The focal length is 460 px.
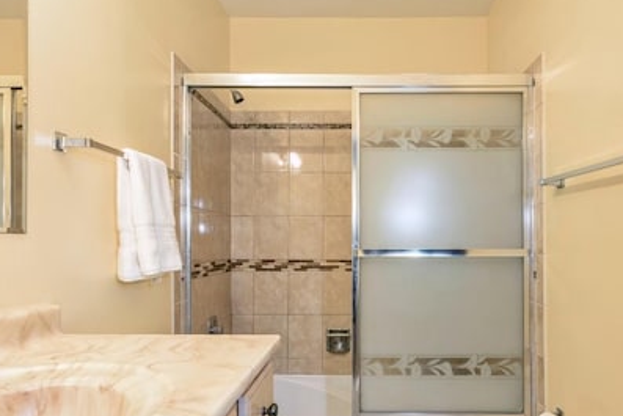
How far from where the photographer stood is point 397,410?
194cm

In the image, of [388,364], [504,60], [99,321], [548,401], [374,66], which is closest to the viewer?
[99,321]

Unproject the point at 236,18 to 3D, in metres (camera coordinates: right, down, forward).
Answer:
(-0.44, -1.13, 2.92)

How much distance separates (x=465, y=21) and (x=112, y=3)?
2022mm

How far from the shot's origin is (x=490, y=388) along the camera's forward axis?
1895 mm

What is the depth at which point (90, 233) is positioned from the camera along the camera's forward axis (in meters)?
1.38

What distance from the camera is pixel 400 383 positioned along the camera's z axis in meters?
1.96

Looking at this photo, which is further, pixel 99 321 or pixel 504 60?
pixel 504 60

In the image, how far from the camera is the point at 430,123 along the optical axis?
202cm

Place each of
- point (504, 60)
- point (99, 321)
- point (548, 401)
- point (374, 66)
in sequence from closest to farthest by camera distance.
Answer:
point (99, 321)
point (548, 401)
point (504, 60)
point (374, 66)

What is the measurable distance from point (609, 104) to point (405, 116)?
0.87 metres

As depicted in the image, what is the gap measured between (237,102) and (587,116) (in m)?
2.08

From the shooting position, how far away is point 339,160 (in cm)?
297

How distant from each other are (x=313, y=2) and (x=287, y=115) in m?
0.66

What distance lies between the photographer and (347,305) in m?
2.88

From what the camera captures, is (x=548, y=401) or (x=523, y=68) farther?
(x=523, y=68)

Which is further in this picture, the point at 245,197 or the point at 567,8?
the point at 245,197

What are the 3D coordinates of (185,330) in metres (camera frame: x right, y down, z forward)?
(-0.55, 0.56, 2.07)

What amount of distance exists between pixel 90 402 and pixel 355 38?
2557mm

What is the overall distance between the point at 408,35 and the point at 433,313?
1.73m

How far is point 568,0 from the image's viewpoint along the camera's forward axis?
1.59 m

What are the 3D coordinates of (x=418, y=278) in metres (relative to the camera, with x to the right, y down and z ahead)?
(0.48, 0.32, 1.98)

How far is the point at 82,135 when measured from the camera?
1.35m
